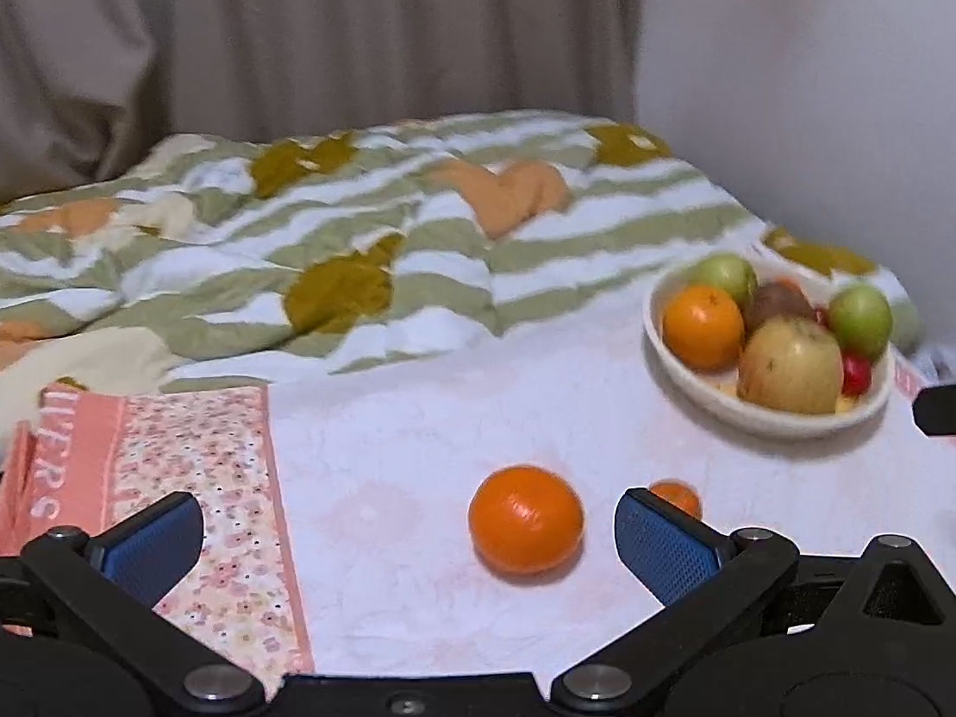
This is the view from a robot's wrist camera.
* **the white fruit bowl at (x=711, y=393) or the large orange at (x=525, y=513) in front:** The large orange.
* **the large orange at (x=525, y=513) aperture needed:** 6 centimetres.
* **the green-striped quilt at (x=223, y=261) vs the pink flowered towel at (x=98, y=459) nearer camera:** The pink flowered towel.
* **straight-line distance the white fruit bowl at (x=711, y=393) to the kiwi at (x=774, y=299):** 10 centimetres.
* **the kiwi at (x=774, y=299) depth (from camera):** 40 centimetres.
